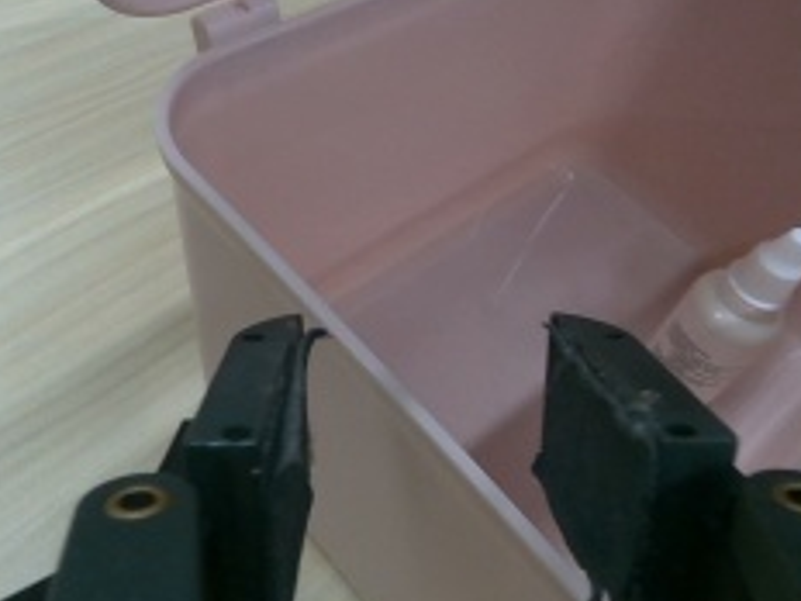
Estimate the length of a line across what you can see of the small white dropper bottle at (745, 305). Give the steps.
Actual size ≈ 2.7 cm
Opposite edges: (712, 272), (776, 336)
Size in pixels = √((776 − 712)² + (336 − 272)²) = 91 px
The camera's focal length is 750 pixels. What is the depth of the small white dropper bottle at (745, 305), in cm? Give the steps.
Distance = focal length × actual size ÷ size in pixels = 750 × 2.7 ÷ 91 = 22.3 cm
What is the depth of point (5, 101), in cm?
32.7
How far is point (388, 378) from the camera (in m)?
0.11
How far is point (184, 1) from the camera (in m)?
0.17
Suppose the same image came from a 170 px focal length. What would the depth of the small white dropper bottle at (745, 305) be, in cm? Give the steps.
Distance = focal length × actual size ÷ size in pixels = 170 × 2.7 ÷ 91 = 5.0 cm
